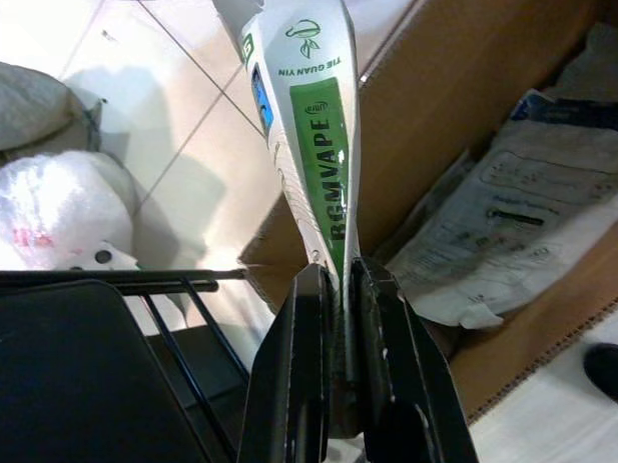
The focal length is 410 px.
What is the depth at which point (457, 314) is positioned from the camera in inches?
14.37

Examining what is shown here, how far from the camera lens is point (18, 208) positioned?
2.488 ft

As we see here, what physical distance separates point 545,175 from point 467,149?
0.096 m

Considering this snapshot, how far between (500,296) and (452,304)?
4.4 cm

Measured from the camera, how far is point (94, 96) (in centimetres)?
104.7

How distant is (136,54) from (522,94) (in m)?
0.874

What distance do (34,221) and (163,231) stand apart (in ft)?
0.769

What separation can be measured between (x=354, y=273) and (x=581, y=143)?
414 millimetres

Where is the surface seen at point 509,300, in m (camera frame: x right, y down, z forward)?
(0.167, 0.058, 0.341)

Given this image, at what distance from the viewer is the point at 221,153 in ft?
2.777

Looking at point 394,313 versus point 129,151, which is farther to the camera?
point 129,151

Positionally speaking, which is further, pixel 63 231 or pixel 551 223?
pixel 63 231

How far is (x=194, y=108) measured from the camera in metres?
0.889

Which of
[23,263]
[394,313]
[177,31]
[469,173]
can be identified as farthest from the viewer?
[177,31]

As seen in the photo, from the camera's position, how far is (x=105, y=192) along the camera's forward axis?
94.2 centimetres

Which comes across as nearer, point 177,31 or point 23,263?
point 23,263

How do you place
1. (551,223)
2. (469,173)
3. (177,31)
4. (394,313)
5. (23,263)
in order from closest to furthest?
(394,313), (551,223), (469,173), (23,263), (177,31)

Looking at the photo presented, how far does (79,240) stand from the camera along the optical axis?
0.795 meters

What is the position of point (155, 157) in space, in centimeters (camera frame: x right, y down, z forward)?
(-34.6, -16.8, 92.4)

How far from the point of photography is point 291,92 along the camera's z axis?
12.9cm

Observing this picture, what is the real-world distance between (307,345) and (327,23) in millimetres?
107

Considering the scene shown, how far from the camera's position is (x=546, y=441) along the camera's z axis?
20.42 inches

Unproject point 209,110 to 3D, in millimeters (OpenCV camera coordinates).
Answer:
(-211, -258, 870)
